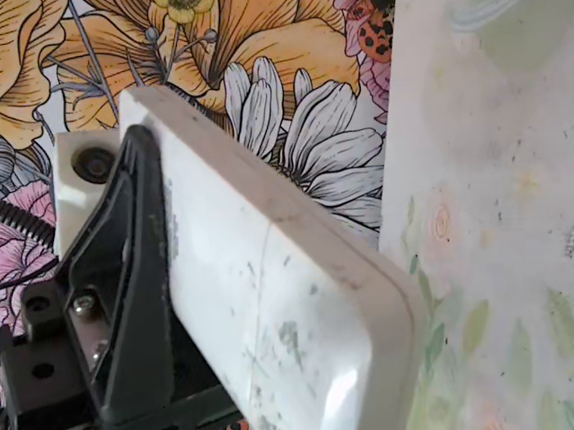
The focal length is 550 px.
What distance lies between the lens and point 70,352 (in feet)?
0.664

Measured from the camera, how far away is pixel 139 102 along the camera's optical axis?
176 mm

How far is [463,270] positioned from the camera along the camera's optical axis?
44.2cm

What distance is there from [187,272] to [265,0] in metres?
0.567

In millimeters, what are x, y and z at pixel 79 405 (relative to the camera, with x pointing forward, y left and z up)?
(193, 67, -59)

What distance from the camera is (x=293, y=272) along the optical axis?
0.362ft

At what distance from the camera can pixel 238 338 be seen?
0.137 m

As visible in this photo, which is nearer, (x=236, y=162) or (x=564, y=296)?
(x=236, y=162)

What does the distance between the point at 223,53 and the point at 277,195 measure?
569mm

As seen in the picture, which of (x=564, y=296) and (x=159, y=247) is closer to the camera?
(x=159, y=247)

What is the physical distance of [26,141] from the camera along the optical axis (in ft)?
2.110

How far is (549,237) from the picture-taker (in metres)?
0.325

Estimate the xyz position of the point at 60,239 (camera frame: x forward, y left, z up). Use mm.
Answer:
(255, 97, -10)

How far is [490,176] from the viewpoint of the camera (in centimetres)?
40.2

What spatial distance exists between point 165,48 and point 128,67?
1.83 inches

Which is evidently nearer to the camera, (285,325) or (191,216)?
(285,325)

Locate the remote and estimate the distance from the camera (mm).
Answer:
[287, 312], 114 mm

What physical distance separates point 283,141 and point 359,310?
1.938 feet
